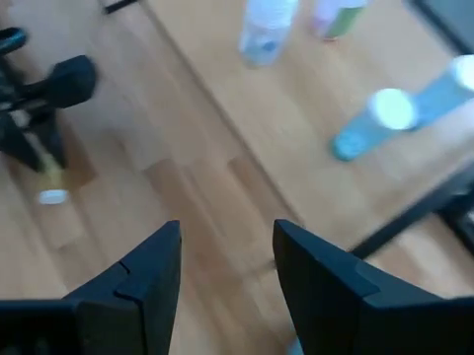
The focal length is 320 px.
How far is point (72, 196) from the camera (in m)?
0.365
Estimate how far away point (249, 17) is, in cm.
22.0
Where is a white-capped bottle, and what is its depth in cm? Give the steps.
Pixel: (271, 14)
Edge pixels: (244, 26), (288, 34)
Apparent size = √((288 - 244)² + (34 - 26)²) = 45 px
Actual size ≈ 3.2 cm
Depth = focal length × actual size / apparent size = 320 × 3.2 / 45 = 22.8 cm
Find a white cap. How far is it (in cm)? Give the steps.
Pixel: (51, 196)
Edge pixels: (39, 197), (66, 197)
Apparent size = 66 - 39 = 27 px
Actual size ≈ 3.1 cm
Depth = focal length × actual size / apparent size = 320 × 3.1 / 27 = 36.7 cm
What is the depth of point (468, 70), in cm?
19.1
